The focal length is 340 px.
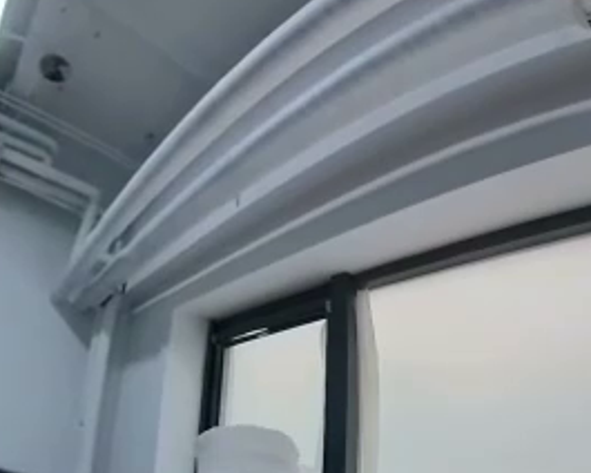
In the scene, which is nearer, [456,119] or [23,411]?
[456,119]

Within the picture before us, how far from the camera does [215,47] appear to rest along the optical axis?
2.062 meters

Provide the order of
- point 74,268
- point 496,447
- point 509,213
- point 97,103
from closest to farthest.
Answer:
point 496,447 < point 509,213 < point 74,268 < point 97,103

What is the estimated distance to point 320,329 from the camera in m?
1.432

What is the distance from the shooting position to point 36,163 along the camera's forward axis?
2.016 meters

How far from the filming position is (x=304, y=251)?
1264 mm

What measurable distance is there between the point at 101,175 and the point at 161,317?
146.0cm

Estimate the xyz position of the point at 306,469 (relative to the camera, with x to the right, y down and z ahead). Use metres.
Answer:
(0.071, 0.929, 1.144)

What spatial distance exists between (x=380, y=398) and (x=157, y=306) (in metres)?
1.461

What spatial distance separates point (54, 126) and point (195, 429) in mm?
2310

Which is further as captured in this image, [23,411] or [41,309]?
[41,309]

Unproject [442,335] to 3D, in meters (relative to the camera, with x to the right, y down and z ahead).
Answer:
(0.516, 0.316, 1.101)

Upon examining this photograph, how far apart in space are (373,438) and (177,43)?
2.376 m

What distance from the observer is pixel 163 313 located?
185.1 centimetres

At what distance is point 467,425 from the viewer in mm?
893

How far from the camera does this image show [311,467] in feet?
3.731

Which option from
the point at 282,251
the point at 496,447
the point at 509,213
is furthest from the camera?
the point at 282,251

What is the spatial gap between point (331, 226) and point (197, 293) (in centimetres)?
82.3

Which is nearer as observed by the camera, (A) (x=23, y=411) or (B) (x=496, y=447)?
(B) (x=496, y=447)

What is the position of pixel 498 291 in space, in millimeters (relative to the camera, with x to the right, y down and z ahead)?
(673, 143, 1051)

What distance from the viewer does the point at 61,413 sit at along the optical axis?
5.753 feet

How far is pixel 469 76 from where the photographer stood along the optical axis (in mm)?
921

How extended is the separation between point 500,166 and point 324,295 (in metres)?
0.845
